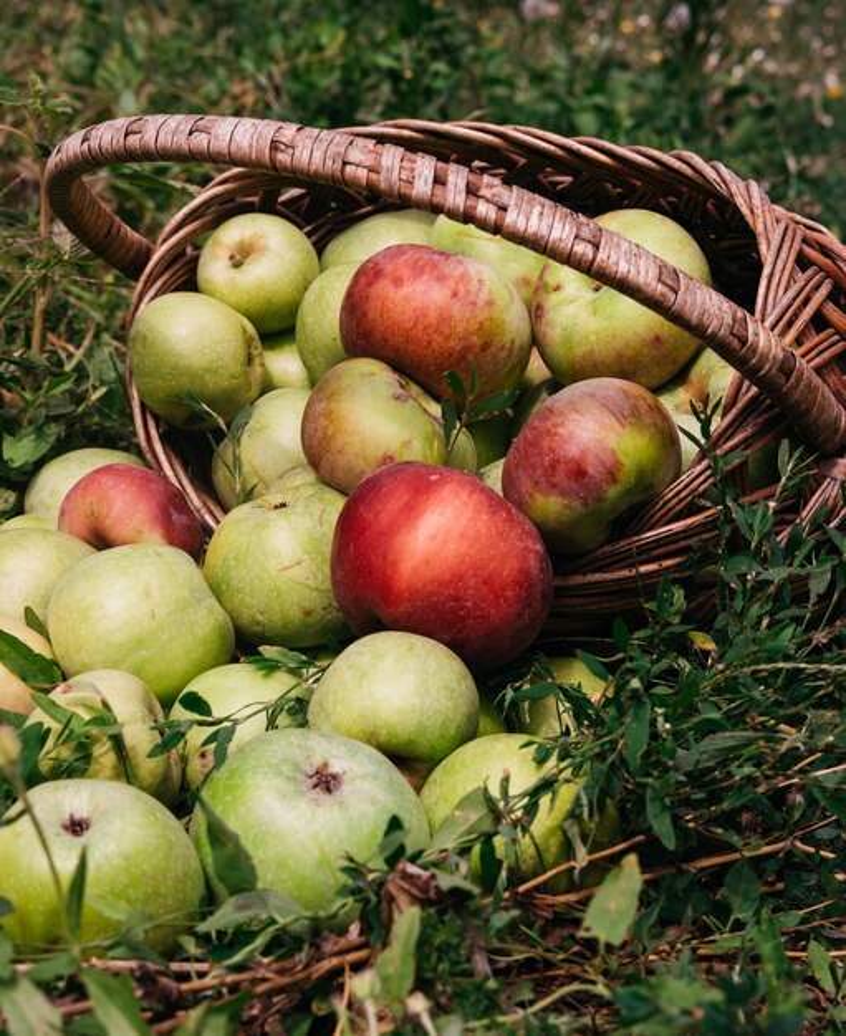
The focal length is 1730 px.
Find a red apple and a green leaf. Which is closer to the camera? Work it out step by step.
Red apple: pixel (441, 563), depth ≈ 68.3 cm
Green leaf: pixel (615, 904), depth ≈ 51.2 cm
Compare the depths: 51.2 < 68.3
Closer to the camera: green leaf
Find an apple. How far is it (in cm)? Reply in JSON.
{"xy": [307, 810], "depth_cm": 58.3}
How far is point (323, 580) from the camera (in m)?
0.740
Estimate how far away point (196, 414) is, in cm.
88.4
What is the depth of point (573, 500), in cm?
70.6
